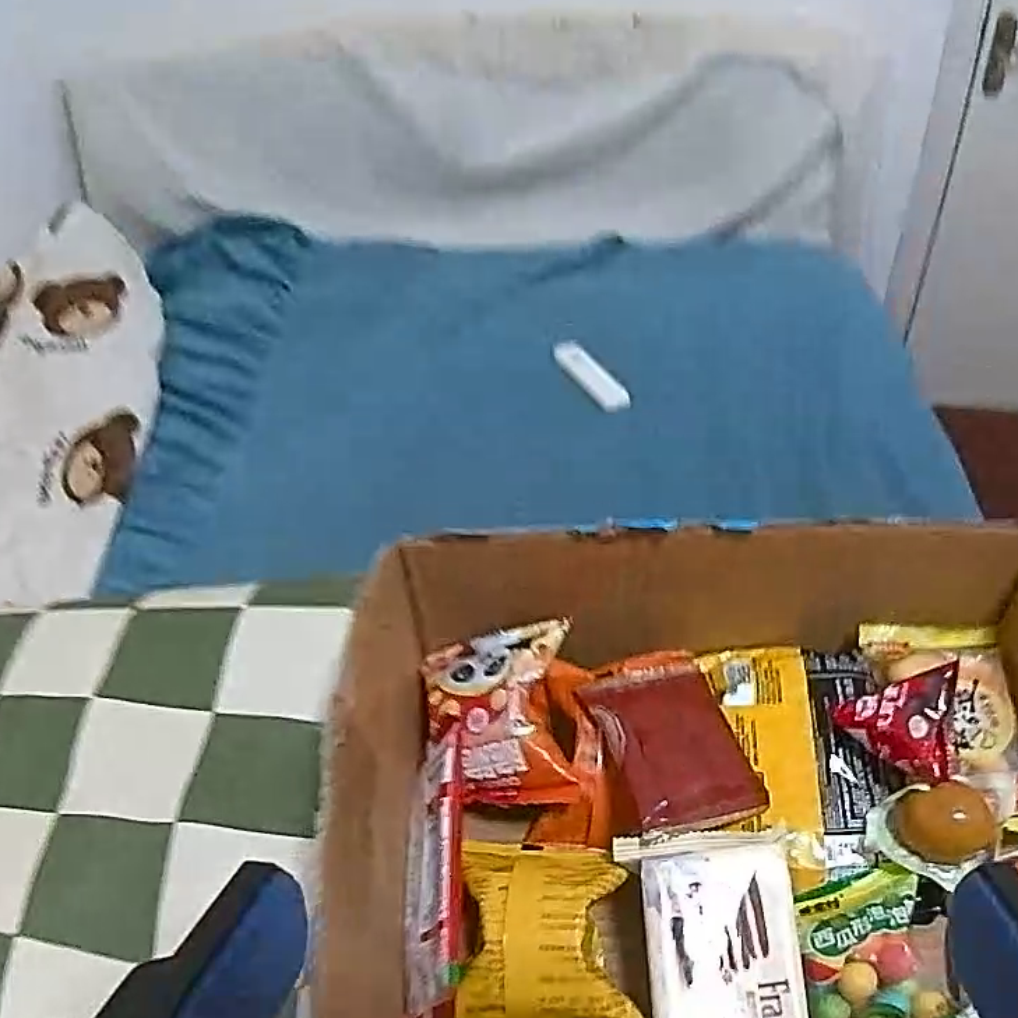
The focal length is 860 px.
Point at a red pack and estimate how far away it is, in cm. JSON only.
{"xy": [682, 761], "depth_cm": 36.3}
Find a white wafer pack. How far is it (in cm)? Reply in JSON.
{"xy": [731, 964], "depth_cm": 31.3}
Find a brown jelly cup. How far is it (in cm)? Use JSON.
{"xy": [947, 824], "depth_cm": 34.1}
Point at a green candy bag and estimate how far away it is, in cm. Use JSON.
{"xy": [870, 964], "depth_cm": 31.5}
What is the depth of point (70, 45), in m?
1.039
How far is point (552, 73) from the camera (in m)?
1.237
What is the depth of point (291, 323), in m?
1.229
